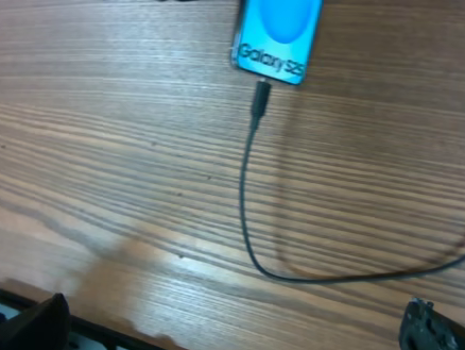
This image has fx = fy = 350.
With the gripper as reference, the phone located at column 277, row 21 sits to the right.
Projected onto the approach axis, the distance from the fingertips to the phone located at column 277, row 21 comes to 20cm.
